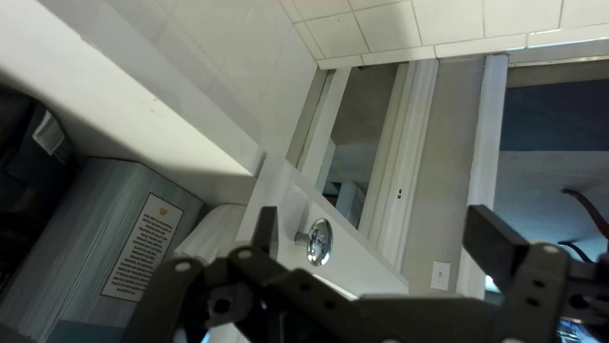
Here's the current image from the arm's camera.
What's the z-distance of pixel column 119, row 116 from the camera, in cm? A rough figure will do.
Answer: 19 cm
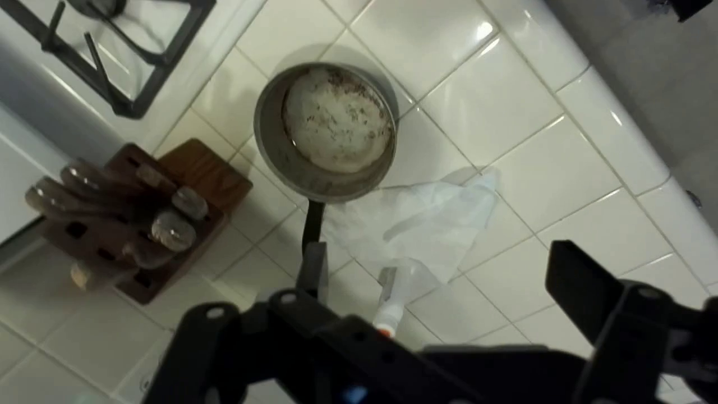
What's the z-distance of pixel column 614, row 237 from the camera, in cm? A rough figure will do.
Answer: 49 cm
